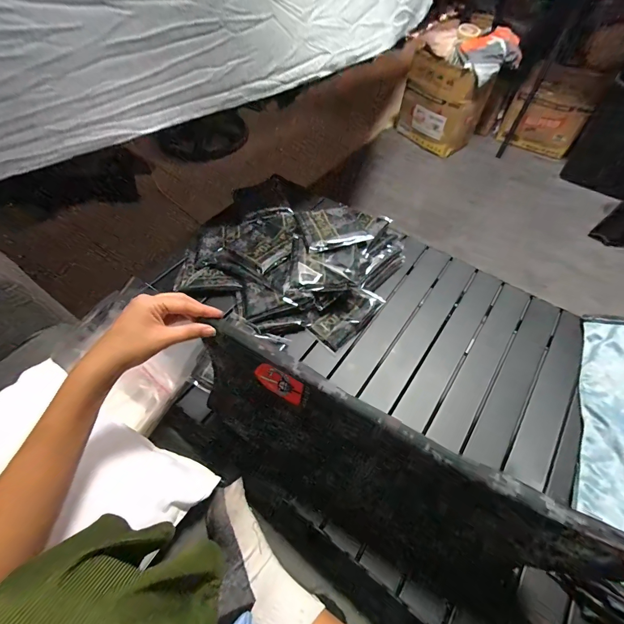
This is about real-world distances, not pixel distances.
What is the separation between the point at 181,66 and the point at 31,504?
62.7 cm

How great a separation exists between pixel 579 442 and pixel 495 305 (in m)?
0.270

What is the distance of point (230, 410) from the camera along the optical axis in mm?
474

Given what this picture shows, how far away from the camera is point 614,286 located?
1554mm

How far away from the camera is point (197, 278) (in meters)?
0.657

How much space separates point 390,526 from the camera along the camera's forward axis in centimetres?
43.8

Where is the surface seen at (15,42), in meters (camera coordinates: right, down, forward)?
(-0.409, -0.372, 0.452)

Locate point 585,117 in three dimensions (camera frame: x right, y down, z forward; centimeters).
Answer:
(133.0, -94.7, 159.2)

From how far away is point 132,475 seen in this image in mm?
401

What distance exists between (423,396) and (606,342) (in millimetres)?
360

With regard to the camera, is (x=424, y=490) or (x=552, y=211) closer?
(x=424, y=490)

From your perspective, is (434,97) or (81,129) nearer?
(81,129)

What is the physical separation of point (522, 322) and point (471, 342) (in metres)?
0.121

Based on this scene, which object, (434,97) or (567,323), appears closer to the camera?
(567,323)

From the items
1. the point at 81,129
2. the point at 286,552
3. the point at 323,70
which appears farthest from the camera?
the point at 323,70

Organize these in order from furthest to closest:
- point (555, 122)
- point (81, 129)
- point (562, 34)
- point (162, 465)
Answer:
point (555, 122)
point (562, 34)
point (81, 129)
point (162, 465)

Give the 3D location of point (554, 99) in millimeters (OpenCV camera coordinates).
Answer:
(1215, -1067, 1638)

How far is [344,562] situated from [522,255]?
1338 millimetres

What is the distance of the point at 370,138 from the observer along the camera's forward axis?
1.945 metres

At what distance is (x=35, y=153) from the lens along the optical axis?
53.5cm

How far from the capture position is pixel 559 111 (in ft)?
5.416

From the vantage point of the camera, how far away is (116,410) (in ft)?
1.701

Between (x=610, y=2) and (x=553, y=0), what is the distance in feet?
0.695
